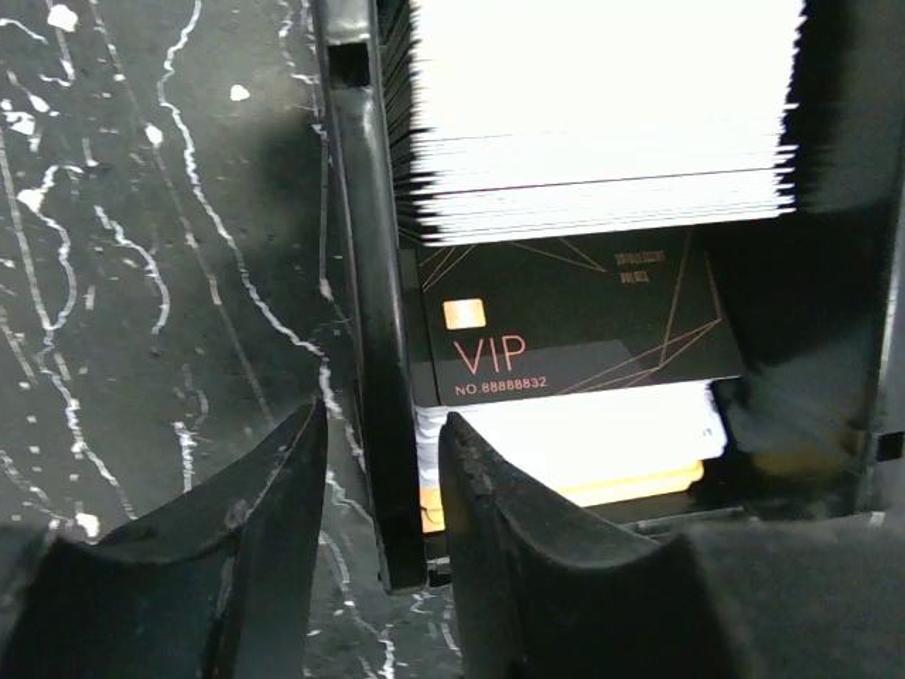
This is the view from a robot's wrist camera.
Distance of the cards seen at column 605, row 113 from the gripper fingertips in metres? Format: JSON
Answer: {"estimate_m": 0.085}
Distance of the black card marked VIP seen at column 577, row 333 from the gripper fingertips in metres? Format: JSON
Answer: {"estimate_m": 0.066}
